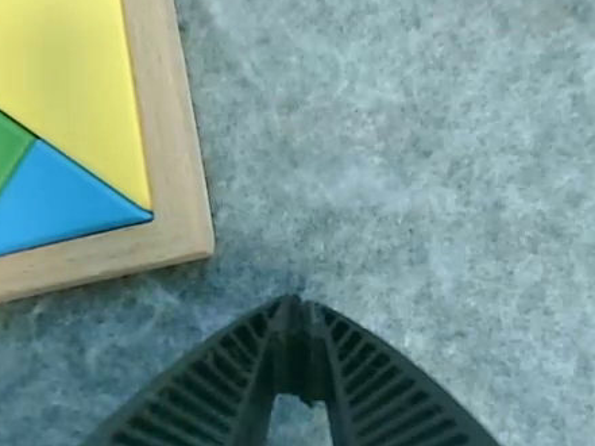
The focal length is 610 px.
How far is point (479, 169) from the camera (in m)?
0.13
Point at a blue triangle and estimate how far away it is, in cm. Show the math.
Position in the image: (50, 202)
Opposite edges: (32, 145), (55, 242)
Span in the image = √((55 - 32)² + (242 - 145)²) = 100 px
Real span ≈ 2.3 cm
Distance = focal length × real span / span in the image = 610 × 2.3 / 100 = 14.0 cm
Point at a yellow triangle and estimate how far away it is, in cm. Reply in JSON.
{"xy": [38, 43], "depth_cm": 14.2}
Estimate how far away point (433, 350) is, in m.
0.13
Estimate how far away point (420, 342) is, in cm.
13.0
